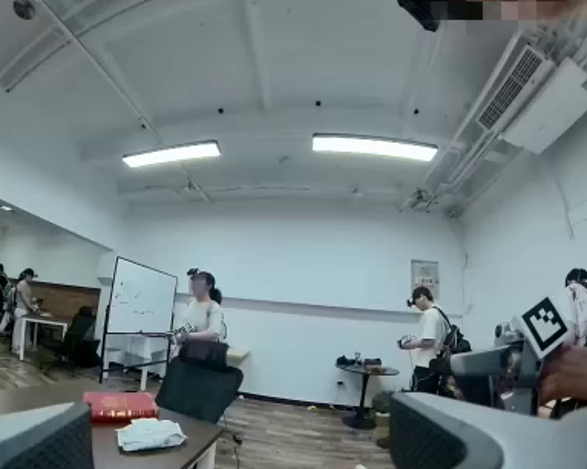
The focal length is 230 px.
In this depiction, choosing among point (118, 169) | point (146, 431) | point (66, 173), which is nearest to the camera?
point (146, 431)

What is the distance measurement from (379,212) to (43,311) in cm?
646.6

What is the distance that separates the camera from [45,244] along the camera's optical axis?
3.322 metres

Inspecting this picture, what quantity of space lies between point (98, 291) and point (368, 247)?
15.761ft

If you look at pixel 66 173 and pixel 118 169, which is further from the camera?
pixel 118 169

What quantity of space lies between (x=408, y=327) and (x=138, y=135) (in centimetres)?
467.4

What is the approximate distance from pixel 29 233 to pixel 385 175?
701.8cm

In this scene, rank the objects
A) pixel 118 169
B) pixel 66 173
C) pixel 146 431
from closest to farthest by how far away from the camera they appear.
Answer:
1. pixel 146 431
2. pixel 66 173
3. pixel 118 169

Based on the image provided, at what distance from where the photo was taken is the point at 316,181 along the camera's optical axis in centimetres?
350.3

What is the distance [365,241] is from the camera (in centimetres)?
355.2

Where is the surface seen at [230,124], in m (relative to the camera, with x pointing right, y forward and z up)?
(-0.710, 2.747, 1.364)

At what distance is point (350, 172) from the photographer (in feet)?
11.596

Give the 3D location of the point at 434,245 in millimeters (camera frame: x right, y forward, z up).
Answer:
(2204, 3525, -98)

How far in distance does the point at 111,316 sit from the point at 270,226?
258.2cm

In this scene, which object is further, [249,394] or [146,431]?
[249,394]

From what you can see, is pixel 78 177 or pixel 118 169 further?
pixel 118 169

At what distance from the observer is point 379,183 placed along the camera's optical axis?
136.45 inches

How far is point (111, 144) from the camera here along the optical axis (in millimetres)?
2860

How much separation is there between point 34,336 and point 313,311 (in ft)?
16.538

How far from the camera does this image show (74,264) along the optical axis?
3324 millimetres

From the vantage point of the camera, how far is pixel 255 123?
2.734 m

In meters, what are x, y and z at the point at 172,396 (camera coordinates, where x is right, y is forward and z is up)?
(-0.666, 0.975, -0.903)

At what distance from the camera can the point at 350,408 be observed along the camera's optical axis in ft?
8.929
